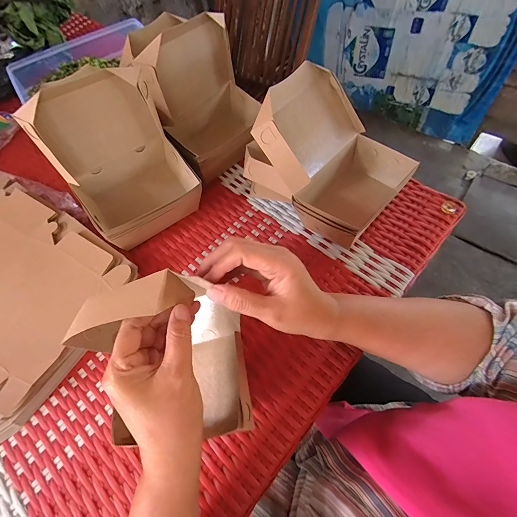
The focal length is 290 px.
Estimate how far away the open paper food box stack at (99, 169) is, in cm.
35.2
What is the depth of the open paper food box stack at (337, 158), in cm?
37.1
